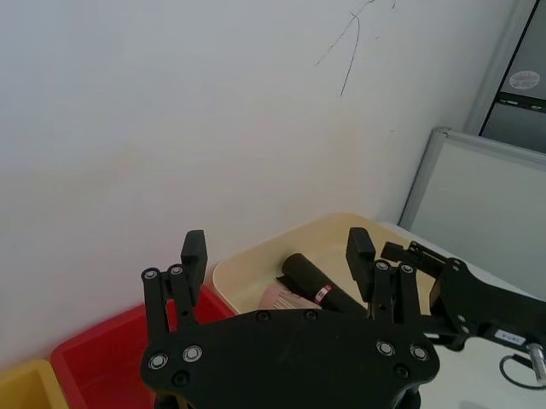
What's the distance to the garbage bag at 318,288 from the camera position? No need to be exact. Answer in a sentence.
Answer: From where the picture was taken, the garbage bag at 318,288 is about 511 millimetres away.
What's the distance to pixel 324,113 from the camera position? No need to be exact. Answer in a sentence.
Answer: From where the picture was taken, pixel 324,113 is about 508 millimetres away.
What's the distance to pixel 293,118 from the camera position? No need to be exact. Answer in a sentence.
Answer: From where the picture was taken, pixel 293,118 is about 466 millimetres away.
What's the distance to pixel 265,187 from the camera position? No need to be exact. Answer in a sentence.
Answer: From where the picture was taken, pixel 265,187 is about 486 millimetres away.
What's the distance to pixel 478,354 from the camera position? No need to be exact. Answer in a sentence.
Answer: From where the picture was taken, pixel 478,354 is about 496 millimetres away.
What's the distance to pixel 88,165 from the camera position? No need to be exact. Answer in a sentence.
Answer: From where the picture was taken, pixel 88,165 is about 299 millimetres away.
